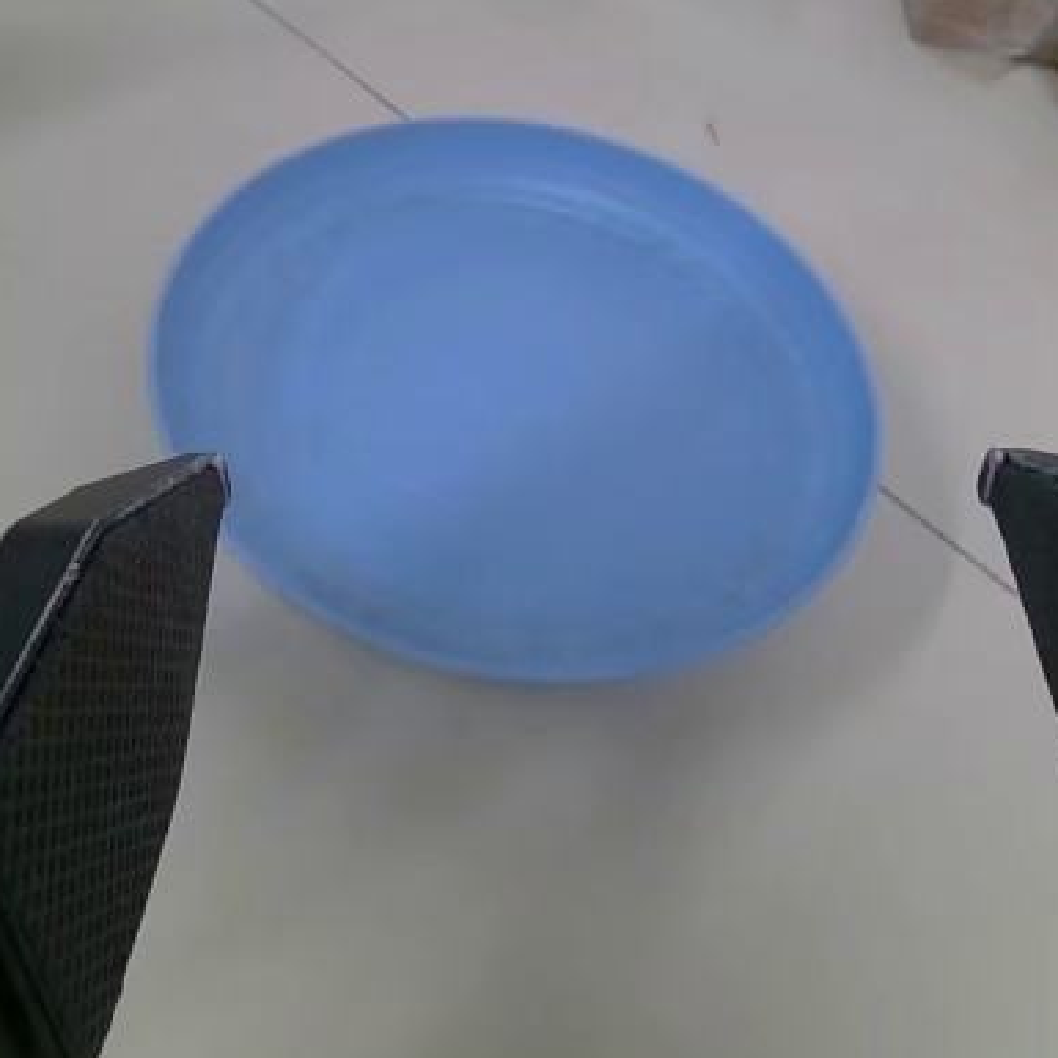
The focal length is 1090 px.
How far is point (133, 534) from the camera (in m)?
0.079
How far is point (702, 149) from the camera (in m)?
0.422
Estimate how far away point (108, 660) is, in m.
0.074
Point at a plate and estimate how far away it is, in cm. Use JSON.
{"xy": [534, 405], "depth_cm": 31.7}
